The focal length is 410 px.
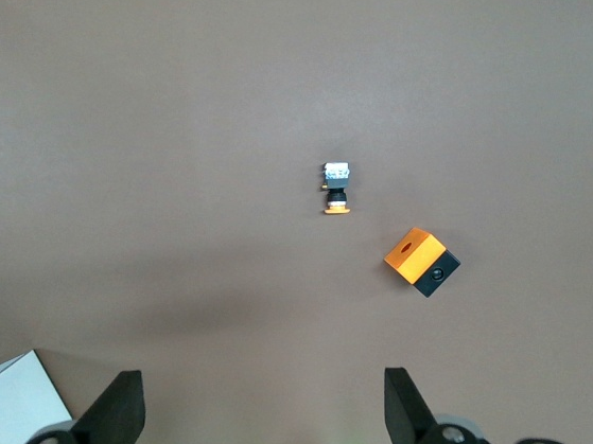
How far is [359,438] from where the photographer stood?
0.703 m

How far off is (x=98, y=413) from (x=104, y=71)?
60.8 cm

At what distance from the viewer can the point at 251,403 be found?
0.685 m

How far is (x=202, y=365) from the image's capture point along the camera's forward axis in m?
0.672

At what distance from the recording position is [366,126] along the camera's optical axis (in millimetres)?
634

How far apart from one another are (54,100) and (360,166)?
472 mm

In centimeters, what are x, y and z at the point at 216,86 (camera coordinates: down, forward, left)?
(-20.3, 61.5, 12.0)

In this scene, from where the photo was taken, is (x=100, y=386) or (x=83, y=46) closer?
(x=83, y=46)

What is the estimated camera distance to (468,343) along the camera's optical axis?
27.14 inches

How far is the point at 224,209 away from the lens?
25.22 inches

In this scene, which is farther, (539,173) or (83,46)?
(539,173)

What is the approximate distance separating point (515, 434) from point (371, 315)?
0.346 metres

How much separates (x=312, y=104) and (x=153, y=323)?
1.410 ft

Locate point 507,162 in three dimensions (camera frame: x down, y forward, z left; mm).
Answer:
(-94, 651, -333)

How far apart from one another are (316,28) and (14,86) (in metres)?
0.457

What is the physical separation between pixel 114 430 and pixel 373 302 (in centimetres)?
58.3

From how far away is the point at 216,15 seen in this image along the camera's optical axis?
0.601 metres

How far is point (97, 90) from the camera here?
60.8 cm

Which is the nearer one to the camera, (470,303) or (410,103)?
(410,103)

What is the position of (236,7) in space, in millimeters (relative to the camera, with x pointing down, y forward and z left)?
(-314, 601, 89)

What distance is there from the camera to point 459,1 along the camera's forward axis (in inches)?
24.16
